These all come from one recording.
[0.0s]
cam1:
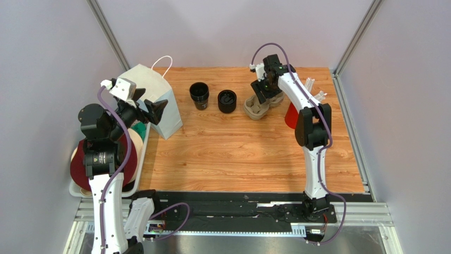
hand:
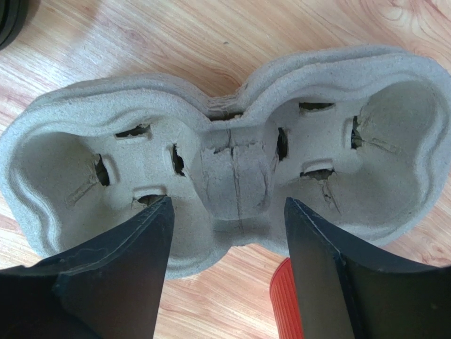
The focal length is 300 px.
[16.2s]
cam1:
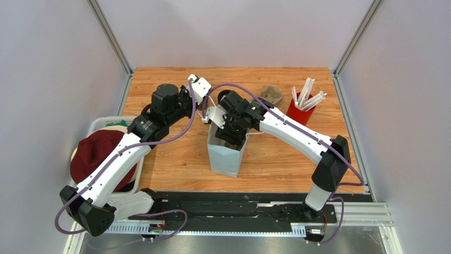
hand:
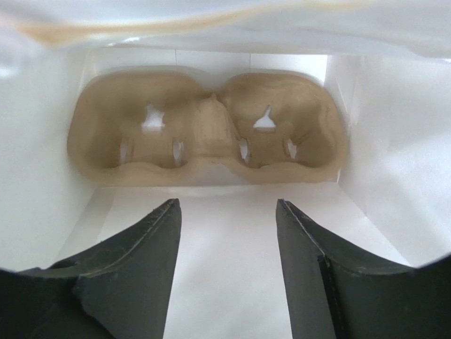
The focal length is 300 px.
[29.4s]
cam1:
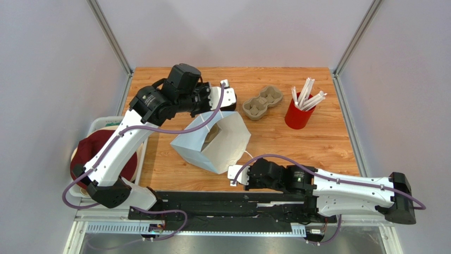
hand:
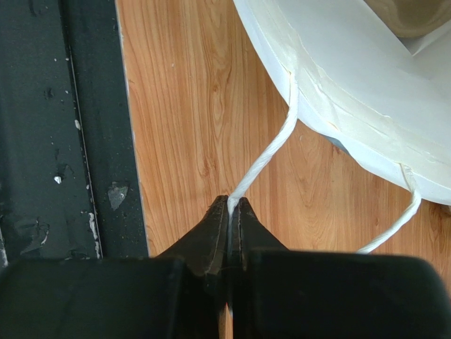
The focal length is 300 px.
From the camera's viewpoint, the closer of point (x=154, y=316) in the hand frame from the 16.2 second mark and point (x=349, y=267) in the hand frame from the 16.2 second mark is point (x=349, y=267) in the hand frame from the 16.2 second mark.
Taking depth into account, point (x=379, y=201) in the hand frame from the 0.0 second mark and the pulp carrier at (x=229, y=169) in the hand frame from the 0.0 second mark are 9 cm apart.
